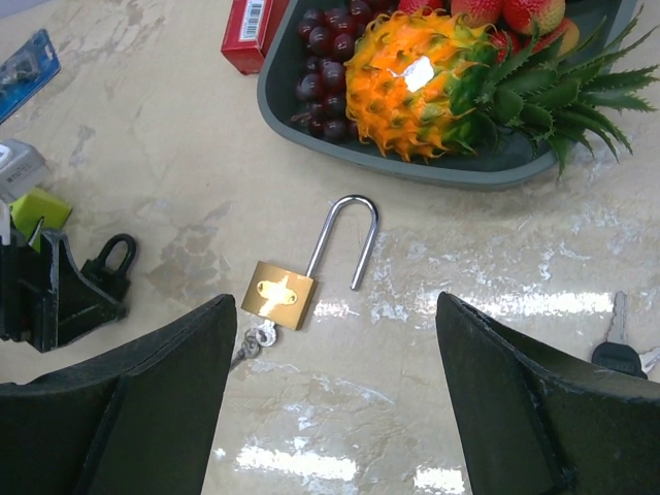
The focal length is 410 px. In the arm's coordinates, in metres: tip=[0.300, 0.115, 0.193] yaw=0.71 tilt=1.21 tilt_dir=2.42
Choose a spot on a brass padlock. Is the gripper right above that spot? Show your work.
Brass padlock: pixel (278, 296)
Going straight down, the gripper lands at: (418, 345)
Gap right in the image ≈ -0.111 m
Gap up in the image ≈ 0.043 m
Image right, in the arm's axes = (cos(yaw), sin(yaw)) = (cos(0.71), sin(0.71)) = (0.758, 0.652)
Image up, in the arm's axes = (-sin(yaw), cos(yaw)) = (-0.652, 0.758)
Move = gap right * image right + gap up * image up = -0.111 * (0.758, 0.652) + 0.043 * (-0.652, 0.758) = (-0.112, -0.040) m
New position = tip + move = (0.300, 0.115) + (-0.112, -0.040) = (0.188, 0.075) m
Length of the move = sqrt((-0.112)^2 + (-0.040)^2) = 0.119 m
Lined up (within 0.02 m)? 0.119 >= 0.02, so no
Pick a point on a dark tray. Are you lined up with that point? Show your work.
Dark tray: pixel (468, 172)
Going straight down, the gripper lands at: (418, 345)
Gap right in the image ≈ 0.050 m
Gap up in the image ≈ 0.103 m
Image right, in the arm's axes = (cos(yaw), sin(yaw)) = (cos(0.71), sin(0.71)) = (0.758, 0.652)
Image up, in the arm's axes = (-sin(yaw), cos(yaw)) = (-0.652, 0.758)
Move = gap right * image right + gap up * image up = 0.050 * (0.758, 0.652) + 0.103 * (-0.652, 0.758) = (-0.029, 0.111) m
New position = tip + move = (0.300, 0.115) + (-0.029, 0.111) = (0.271, 0.226) m
Length of the move = sqrt((-0.029)^2 + 0.111^2) = 0.115 m
Lined up (within 0.02 m)? 0.115 >= 0.02, so no
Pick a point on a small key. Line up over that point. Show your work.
Small key: pixel (613, 355)
Going straight down, the gripper lands at: (418, 345)
Gap right in the image ≈ 0.127 m
Gap up in the image ≈ -0.012 m
Image right, in the arm's axes = (cos(yaw), sin(yaw)) = (cos(0.71), sin(0.71)) = (0.758, 0.652)
Image up, in the arm's axes = (-sin(yaw), cos(yaw)) = (-0.652, 0.758)
Move = gap right * image right + gap up * image up = 0.127 * (0.758, 0.652) + (-0.012) * (-0.652, 0.758) = (0.104, 0.074) m
New position = tip + move = (0.300, 0.115) + (0.104, 0.074) = (0.404, 0.189) m
Length of the move = sqrt(0.104^2 + 0.074^2) = 0.128 m
Lined up to begin with (within 0.02 m)? 0.128 >= 0.02, so no
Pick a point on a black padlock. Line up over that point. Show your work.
Black padlock: pixel (110, 281)
Going straight down, the gripper lands at: (418, 345)
Gap right in the image ≈ -0.294 m
Gap up in the image ≈ 0.069 m
Image right, in the arm's axes = (cos(yaw), sin(yaw)) = (cos(0.71), sin(0.71)) = (0.758, 0.652)
Image up, in the arm's axes = (-sin(yaw), cos(yaw)) = (-0.652, 0.758)
Move = gap right * image right + gap up * image up = -0.294 * (0.758, 0.652) + 0.069 * (-0.652, 0.758) = (-0.268, -0.139) m
New position = tip + move = (0.300, 0.115) + (-0.268, -0.139) = (0.032, -0.024) m
Length of the move = sqrt((-0.268)^2 + (-0.139)^2) = 0.302 m
Lined up to begin with (within 0.02 m)? 0.302 >= 0.02, so no
